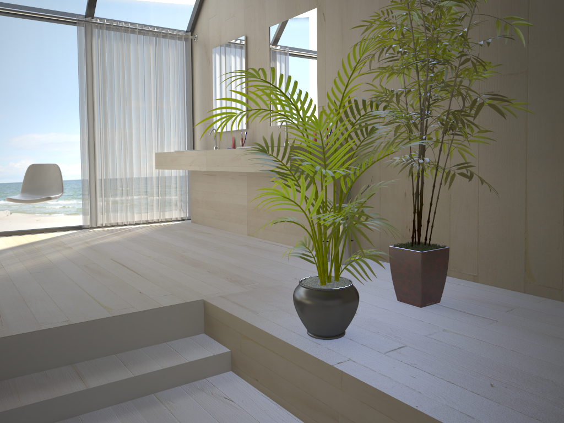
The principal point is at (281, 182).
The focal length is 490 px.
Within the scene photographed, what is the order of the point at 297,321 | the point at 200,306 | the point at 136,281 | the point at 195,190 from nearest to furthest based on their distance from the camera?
the point at 297,321 < the point at 200,306 < the point at 136,281 < the point at 195,190

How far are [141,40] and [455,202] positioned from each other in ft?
12.2

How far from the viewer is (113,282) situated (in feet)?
9.06

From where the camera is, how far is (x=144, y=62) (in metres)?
5.17

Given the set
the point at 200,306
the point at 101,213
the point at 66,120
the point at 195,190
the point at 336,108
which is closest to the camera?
the point at 336,108

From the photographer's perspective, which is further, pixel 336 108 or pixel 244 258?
pixel 244 258

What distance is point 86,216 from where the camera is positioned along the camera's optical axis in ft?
15.9

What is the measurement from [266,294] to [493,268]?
4.00 feet

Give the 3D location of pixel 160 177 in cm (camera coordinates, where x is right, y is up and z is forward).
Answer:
(-132, 6, 531)

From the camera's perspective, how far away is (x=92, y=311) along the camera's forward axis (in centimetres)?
224

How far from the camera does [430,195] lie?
292 cm

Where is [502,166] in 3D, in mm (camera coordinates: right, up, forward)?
(1148, 84, 2545)

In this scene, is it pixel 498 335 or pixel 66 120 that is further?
pixel 66 120

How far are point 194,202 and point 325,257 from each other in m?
3.61

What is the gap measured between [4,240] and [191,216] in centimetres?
183

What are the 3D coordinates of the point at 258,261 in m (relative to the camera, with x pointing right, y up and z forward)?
(-0.16, -0.54, 3.29)

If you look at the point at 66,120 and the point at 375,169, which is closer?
the point at 375,169

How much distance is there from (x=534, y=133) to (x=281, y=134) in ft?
7.13

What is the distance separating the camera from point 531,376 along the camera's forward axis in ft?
5.02

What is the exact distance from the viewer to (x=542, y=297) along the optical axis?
2.40 metres

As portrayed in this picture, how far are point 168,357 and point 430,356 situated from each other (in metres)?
1.11

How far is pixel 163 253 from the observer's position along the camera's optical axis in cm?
364

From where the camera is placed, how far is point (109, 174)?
4.98 meters
